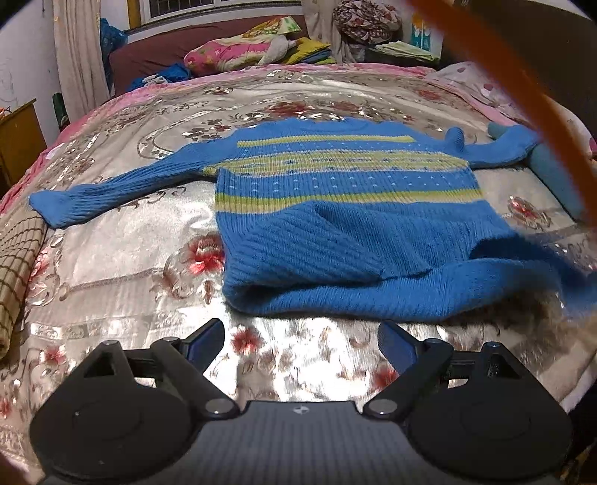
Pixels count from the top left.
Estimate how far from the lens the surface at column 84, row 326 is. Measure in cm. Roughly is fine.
19cm from the camera.
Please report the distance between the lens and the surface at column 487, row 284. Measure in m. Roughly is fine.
Depth: 0.17m.
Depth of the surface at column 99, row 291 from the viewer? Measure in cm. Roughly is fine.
Maybe 21cm.
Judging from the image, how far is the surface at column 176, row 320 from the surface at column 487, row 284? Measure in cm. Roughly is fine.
About 24cm apart.
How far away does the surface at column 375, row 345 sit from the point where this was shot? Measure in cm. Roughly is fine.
That's 19cm.
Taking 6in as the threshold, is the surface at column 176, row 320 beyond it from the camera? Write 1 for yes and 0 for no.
1
